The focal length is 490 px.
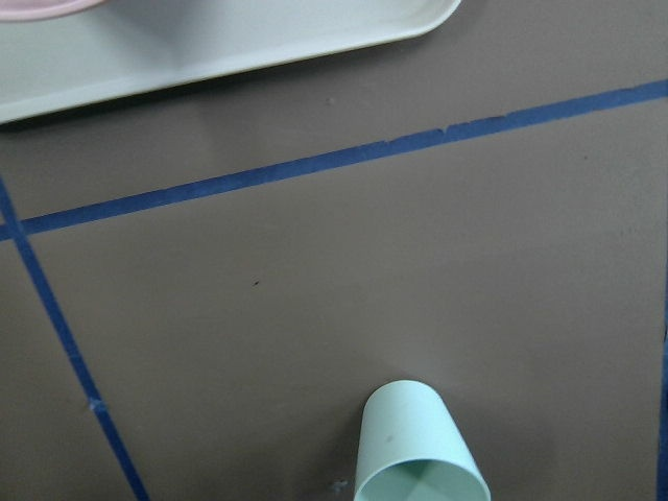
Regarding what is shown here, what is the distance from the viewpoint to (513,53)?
10.49 inches

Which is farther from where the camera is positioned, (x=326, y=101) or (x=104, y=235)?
(x=104, y=235)

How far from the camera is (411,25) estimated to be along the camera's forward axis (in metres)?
0.256

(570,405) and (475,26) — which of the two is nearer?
(475,26)

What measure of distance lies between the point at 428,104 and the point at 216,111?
0.120 m

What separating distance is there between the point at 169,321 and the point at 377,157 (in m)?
0.174

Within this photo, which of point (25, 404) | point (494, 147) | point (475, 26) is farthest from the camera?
point (25, 404)

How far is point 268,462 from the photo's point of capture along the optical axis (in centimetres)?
36.7

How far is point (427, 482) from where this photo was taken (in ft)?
1.055

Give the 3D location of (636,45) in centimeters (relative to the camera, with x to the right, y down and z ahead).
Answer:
(16.5, -11.4, 26.5)

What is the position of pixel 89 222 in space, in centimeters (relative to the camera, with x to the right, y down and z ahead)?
(-15.1, -1.9, 29.9)

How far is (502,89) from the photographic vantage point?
0.273 m

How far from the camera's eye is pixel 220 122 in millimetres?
278

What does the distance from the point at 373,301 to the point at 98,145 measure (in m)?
0.192

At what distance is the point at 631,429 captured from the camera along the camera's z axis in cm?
35.7

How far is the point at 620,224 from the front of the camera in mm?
301

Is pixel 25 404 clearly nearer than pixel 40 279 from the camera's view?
No

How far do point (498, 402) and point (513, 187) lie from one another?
0.516ft

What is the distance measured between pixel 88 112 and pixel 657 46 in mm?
320

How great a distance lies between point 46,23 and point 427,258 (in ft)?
0.827

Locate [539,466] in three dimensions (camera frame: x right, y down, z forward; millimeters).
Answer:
(156, 162, 369)

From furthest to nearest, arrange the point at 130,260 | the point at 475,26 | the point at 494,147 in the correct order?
the point at 130,260
the point at 494,147
the point at 475,26

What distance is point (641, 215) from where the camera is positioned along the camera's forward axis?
299 millimetres
